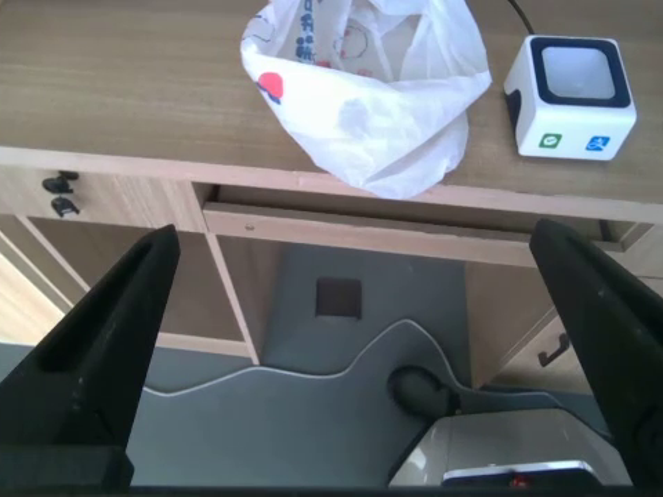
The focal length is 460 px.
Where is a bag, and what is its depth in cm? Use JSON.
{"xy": [366, 83], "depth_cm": 38.7}
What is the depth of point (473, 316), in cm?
106.8
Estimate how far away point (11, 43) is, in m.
0.566
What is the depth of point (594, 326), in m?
0.100
